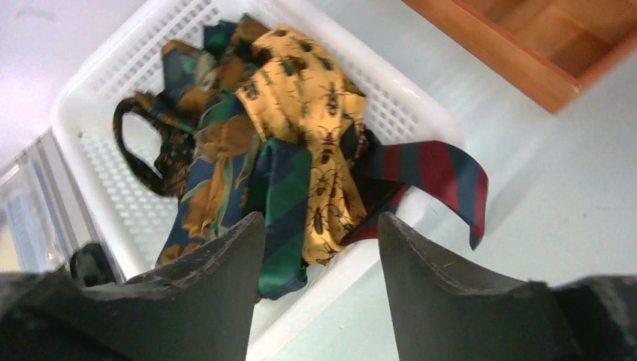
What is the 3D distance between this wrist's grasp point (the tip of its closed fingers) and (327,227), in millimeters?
105

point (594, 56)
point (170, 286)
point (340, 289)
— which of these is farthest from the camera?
point (594, 56)

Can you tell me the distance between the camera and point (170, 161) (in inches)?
14.29

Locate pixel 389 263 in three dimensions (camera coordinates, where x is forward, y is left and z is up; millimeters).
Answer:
(117, -25, -30)

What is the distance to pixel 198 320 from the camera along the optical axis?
6.9 centimetres

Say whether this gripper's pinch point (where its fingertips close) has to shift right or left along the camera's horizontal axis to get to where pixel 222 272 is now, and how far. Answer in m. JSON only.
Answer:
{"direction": "left", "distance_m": 0.025}

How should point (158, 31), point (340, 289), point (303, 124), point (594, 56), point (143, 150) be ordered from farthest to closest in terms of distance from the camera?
point (143, 150), point (158, 31), point (594, 56), point (303, 124), point (340, 289)

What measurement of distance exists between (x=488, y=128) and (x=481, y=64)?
7.4 cm

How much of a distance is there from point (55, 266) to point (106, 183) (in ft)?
0.629

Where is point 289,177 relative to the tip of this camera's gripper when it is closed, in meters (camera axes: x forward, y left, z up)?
(0.102, 0.024, 0.020)

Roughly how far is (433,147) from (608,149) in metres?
0.187

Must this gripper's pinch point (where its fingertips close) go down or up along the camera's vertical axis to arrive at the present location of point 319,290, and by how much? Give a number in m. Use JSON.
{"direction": "down", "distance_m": 0.065}

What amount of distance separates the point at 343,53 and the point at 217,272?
225 millimetres

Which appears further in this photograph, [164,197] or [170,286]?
[164,197]

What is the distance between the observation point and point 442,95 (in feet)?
1.111

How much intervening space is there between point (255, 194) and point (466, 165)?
0.156m

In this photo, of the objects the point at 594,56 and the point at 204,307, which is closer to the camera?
the point at 204,307

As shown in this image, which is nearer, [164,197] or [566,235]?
[566,235]

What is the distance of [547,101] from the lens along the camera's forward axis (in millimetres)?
297

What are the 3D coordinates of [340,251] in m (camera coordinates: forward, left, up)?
(0.252, -0.015, -0.055)

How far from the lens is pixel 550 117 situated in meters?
0.305

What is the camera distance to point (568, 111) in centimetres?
30.2

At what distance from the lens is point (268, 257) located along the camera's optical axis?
0.802 ft

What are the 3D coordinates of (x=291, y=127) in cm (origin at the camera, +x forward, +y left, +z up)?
(26.8, 2.4, 4.4)

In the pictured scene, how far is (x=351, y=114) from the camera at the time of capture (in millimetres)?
265

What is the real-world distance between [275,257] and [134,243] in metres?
0.143

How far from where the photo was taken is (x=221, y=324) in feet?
0.276
